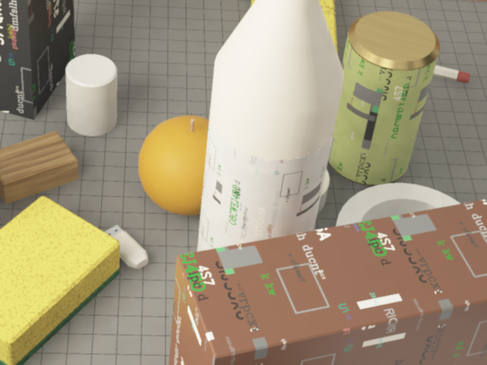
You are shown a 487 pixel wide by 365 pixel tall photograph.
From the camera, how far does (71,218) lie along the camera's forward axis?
756mm

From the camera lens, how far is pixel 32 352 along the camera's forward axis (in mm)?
710

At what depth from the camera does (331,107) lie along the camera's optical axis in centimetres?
63.7

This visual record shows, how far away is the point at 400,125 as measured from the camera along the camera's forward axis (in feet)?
2.650

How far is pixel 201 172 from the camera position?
2.520 ft

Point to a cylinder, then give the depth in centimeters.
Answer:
[91,94], 83.3 centimeters

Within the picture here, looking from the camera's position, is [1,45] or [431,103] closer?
[1,45]

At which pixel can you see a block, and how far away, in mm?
(36,166), 803 mm

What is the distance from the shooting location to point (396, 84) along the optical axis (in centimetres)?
77.7

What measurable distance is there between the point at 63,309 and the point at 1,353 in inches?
1.95

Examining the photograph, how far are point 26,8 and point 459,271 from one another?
41.3 centimetres

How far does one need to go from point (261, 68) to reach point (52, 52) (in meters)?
0.305

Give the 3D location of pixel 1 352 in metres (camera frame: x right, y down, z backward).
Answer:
(-0.151, 0.106, -0.693)

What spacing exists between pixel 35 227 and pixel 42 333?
76mm

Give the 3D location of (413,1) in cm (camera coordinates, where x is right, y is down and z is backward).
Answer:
(15.8, -16.8, -103.3)

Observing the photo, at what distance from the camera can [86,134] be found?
86.2 cm

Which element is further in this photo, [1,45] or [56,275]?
[1,45]

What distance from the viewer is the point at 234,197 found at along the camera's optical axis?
0.675 m

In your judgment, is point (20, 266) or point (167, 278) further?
point (167, 278)
